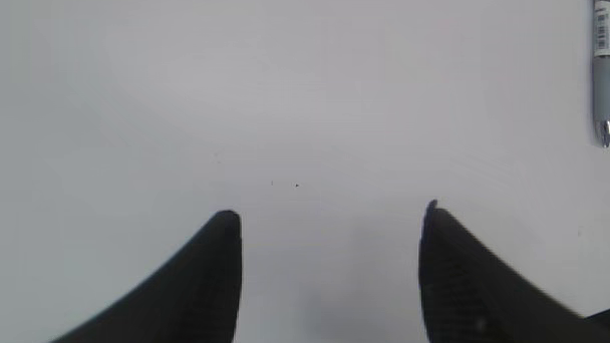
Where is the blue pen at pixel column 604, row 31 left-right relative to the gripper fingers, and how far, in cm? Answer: Maybe 17 centimetres to the right.
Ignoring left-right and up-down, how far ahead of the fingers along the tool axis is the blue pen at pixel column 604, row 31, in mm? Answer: I'd say 203 millimetres.
